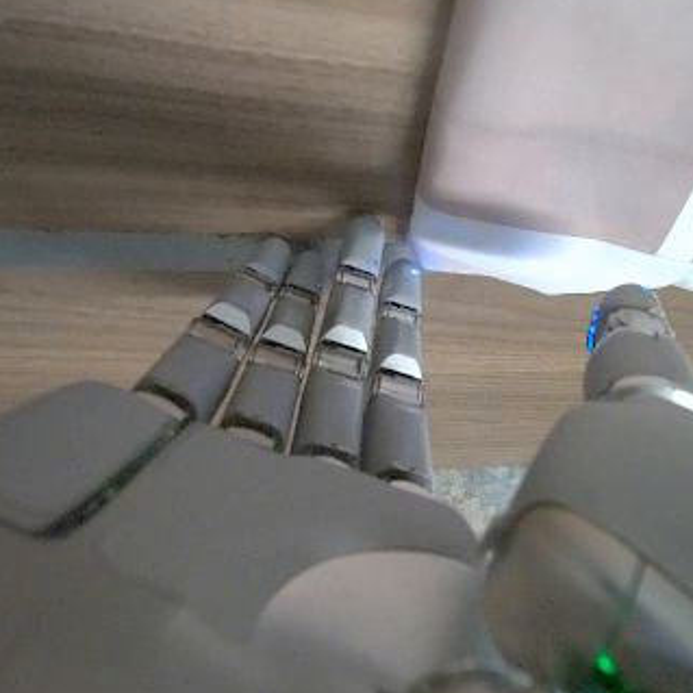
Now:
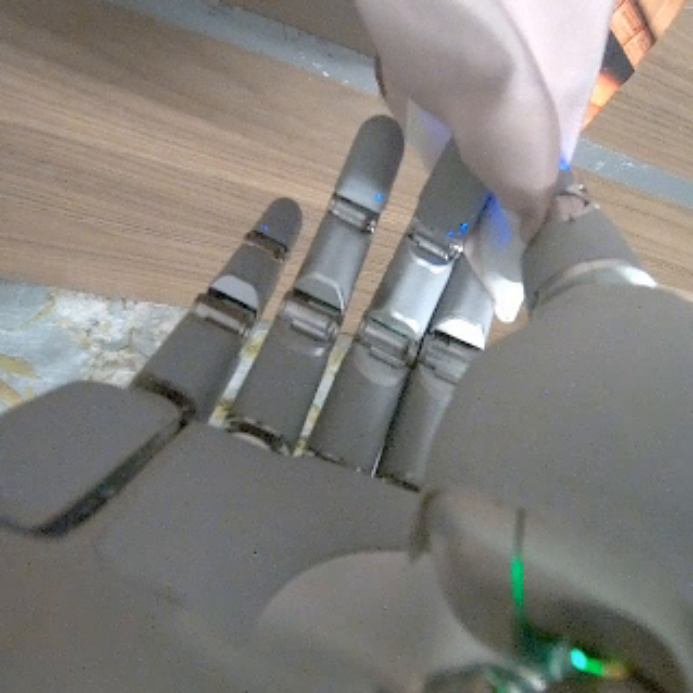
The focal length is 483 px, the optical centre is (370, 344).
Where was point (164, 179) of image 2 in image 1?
[515, 382]
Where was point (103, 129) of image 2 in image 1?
[484, 359]
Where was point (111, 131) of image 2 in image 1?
[491, 359]
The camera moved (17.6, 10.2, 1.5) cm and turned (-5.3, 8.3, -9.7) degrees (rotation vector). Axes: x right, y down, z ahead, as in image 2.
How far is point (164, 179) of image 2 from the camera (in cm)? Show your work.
Match in image 1: (515, 382)
Lens distortion: small, but non-square pixels can throw off triangulation
Depth by eye: about 30.6 cm
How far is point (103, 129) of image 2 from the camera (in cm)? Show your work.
Match in image 1: (484, 359)
Lens distortion: small, but non-square pixels can throw off triangulation
Depth by eye: about 27.2 cm
